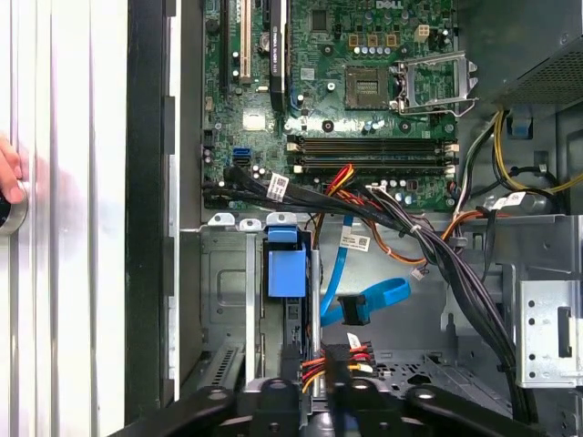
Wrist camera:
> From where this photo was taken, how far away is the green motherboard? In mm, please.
351
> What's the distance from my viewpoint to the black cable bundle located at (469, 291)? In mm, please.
248
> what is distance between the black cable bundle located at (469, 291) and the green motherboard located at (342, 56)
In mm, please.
244
